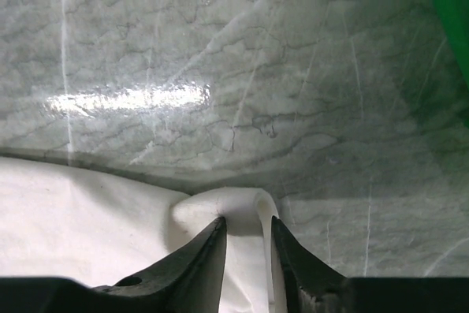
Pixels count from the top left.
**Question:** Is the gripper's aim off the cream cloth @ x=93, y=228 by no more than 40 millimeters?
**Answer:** no

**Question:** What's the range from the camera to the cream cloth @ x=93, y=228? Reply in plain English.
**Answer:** Looks like 169 millimeters.

